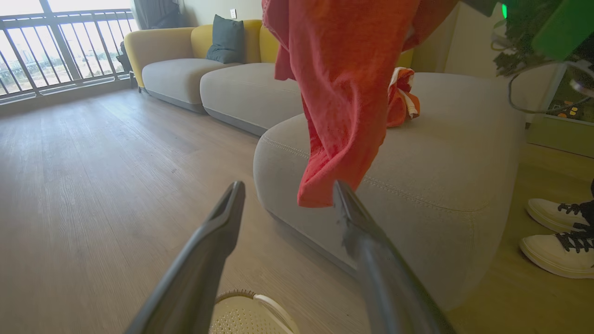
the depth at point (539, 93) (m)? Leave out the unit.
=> 1.20
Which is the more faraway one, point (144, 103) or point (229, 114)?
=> point (144, 103)
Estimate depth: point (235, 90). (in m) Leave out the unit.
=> 1.31
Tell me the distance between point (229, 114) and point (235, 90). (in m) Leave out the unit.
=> 0.19
